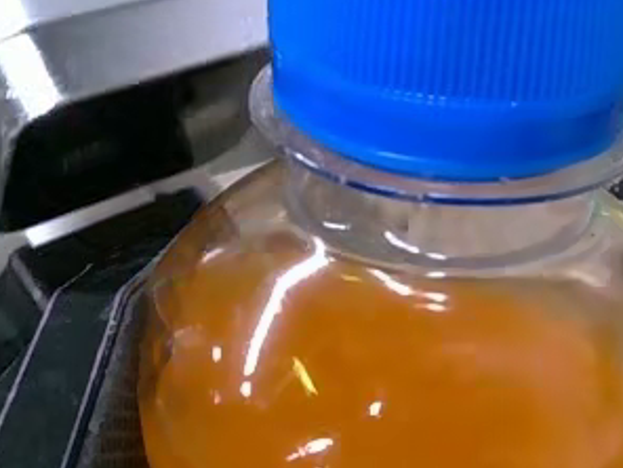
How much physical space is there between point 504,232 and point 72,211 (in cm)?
6.9

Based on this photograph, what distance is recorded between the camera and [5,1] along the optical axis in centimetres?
9.0

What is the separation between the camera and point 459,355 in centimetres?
6.5

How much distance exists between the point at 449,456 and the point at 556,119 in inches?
1.06

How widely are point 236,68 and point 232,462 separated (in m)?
0.05

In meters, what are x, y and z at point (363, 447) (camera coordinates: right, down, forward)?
(0.004, 0.017, 0.065)

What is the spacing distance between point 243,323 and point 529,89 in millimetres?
30

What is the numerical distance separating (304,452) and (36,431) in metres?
0.02

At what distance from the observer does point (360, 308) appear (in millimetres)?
67

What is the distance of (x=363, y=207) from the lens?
6.6cm

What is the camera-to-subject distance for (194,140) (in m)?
0.10

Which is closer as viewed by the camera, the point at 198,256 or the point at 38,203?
the point at 198,256

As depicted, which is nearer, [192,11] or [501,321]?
[501,321]

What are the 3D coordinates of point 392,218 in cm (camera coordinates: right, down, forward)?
(0.6, -0.1, 6.5)

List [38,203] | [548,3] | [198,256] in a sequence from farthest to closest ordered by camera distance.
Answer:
[38,203] > [198,256] > [548,3]

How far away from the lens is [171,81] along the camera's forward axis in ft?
0.30

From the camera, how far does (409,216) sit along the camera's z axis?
64mm

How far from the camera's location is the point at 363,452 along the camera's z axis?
6.5cm

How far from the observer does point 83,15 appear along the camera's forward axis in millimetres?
90

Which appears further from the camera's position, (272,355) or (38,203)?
(38,203)

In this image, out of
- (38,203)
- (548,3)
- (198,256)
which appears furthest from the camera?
(38,203)

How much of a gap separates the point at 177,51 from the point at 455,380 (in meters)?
0.05

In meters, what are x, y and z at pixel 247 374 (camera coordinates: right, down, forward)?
(-0.005, 0.011, 0.068)
